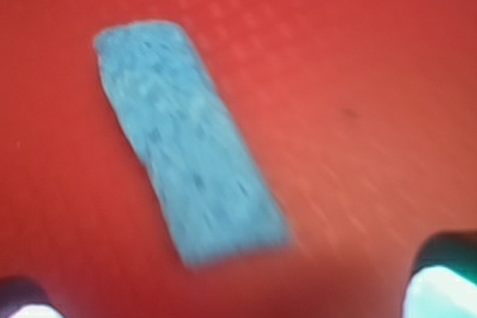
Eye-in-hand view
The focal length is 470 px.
- How much does the blue sponge measure along its longest side? Give it in metres. Digits only.
= 0.065
- Across, is the blue sponge bigger than 0.01 m? (yes/no)
= Yes.
